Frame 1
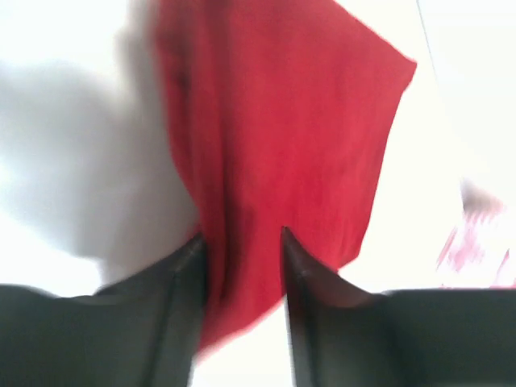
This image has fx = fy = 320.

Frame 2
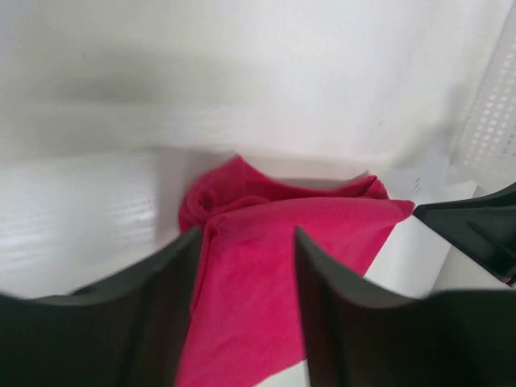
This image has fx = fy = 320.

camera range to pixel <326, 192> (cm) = 29.2
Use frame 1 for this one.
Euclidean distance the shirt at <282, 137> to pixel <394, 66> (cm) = 18.3
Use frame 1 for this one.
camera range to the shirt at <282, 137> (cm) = 20.7
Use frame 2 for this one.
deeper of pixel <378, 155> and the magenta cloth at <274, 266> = pixel <378, 155>
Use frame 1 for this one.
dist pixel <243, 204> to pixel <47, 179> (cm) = 9.9
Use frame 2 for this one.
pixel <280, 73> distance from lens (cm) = 21.2
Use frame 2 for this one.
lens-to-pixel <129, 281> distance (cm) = 8.3
